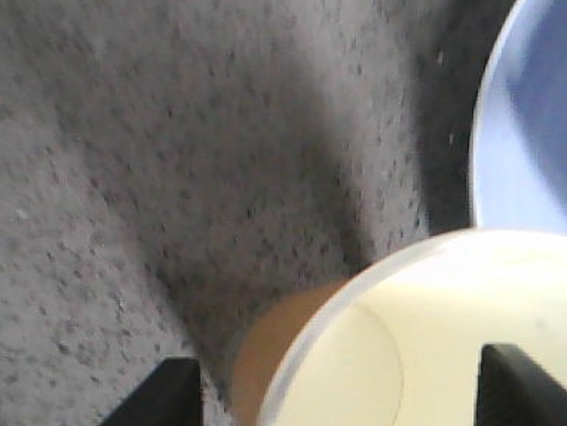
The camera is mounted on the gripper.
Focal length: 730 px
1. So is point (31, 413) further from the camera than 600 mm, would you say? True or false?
False.
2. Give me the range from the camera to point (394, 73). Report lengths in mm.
Close to 257 mm.
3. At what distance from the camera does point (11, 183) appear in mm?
235 mm from the camera.
